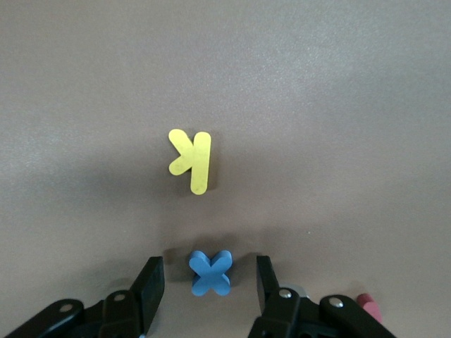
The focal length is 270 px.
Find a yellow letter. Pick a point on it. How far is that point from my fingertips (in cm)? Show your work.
Where the fingertips would meet: pixel (209, 269), depth ≈ 16.4 cm
Yellow letter: pixel (194, 154), depth ≈ 14.2 cm
Ahead = object depth - fingertip depth = 14.2 - 16.4 = -2.2 cm
Right of the fingertips ≈ -0.6 cm
Down from the fingertips ≈ -6.8 cm
Distance = sqrt(ahead^2 + right^2 + down^2) = sqrt((-2.2)^2 + (-0.6)^2 + (-6.8)^2) = 7.2 cm
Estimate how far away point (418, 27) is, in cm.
13.9
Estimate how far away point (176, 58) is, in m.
0.142
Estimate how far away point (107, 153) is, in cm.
15.0
